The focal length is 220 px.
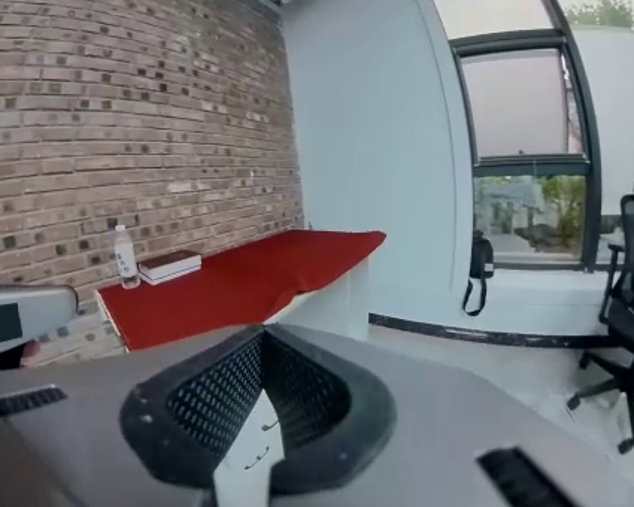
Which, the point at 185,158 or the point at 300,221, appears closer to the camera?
the point at 185,158

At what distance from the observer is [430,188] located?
4.327 ft

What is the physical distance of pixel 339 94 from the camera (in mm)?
1359

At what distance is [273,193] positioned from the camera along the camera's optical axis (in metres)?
1.438

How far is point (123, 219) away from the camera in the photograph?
2.164ft

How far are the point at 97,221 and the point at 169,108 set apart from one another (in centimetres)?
59.7

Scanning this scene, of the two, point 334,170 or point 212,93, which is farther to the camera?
point 334,170

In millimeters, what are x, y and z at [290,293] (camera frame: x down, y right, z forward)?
(106, -69, 606)

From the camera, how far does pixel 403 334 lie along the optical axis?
62.75 inches

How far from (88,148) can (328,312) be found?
1.298 m

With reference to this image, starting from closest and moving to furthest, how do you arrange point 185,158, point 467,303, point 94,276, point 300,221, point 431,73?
point 94,276
point 185,158
point 431,73
point 467,303
point 300,221

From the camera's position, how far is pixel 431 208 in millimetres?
1347

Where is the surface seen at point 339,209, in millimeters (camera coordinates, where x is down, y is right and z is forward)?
(-313, 167, 1633)

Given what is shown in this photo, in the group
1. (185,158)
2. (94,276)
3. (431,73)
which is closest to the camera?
(94,276)

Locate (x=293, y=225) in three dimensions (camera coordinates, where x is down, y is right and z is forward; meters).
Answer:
(-0.203, -0.172, 1.664)

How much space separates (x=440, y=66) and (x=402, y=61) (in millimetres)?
241

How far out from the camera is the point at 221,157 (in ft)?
3.392

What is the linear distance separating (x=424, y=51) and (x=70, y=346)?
231.0 cm

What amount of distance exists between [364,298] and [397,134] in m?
1.014

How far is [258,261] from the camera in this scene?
901 millimetres

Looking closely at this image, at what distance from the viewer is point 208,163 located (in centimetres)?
97.0

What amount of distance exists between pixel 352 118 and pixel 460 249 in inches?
42.15
